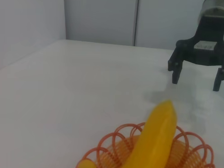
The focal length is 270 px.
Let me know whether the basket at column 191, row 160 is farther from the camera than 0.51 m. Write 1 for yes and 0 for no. 0
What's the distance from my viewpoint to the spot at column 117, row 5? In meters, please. About 0.902 m.
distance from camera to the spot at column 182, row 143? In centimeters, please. About 35.3 cm.
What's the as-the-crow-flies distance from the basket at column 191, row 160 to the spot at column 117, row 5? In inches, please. About 26.4 in.
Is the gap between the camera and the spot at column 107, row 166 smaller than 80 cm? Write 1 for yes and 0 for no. 1
